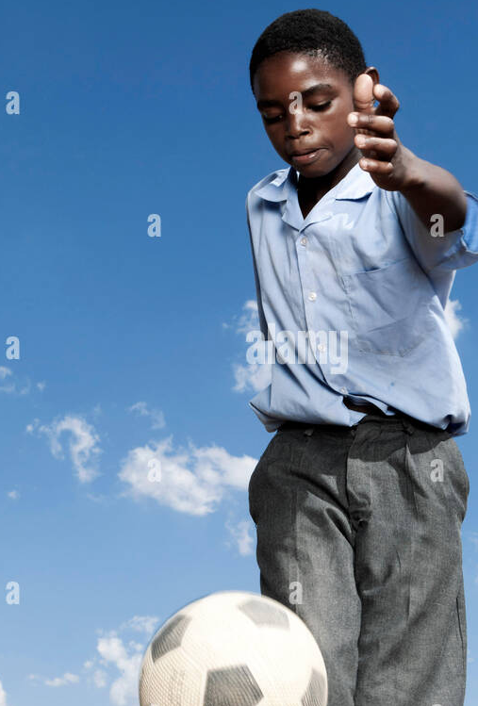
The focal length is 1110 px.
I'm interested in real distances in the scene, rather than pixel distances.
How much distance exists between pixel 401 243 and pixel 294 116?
0.53 metres

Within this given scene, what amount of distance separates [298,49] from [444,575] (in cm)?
177

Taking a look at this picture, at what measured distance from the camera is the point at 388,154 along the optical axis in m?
3.12

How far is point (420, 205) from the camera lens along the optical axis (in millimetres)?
3332

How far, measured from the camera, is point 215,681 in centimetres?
295

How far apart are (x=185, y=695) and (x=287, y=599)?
0.46 metres

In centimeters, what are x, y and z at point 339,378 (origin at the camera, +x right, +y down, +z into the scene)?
(32, 8, 350)

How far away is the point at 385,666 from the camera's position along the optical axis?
10.8 ft

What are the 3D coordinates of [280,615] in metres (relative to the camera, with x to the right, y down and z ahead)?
(0.12, 0.73, 3.07)

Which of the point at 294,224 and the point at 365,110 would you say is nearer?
the point at 365,110

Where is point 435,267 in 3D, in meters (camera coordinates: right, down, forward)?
(0.63, -0.28, 3.55)

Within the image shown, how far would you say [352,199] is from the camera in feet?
12.1

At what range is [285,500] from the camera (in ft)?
11.2

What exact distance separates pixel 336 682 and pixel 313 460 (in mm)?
677

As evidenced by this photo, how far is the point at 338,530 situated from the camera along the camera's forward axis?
11.1 ft

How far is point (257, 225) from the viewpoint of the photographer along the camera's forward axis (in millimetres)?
3874

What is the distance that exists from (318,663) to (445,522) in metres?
0.67

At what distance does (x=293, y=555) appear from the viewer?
10.9 feet

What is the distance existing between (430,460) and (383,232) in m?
0.76

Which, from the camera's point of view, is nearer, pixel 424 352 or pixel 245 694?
pixel 245 694
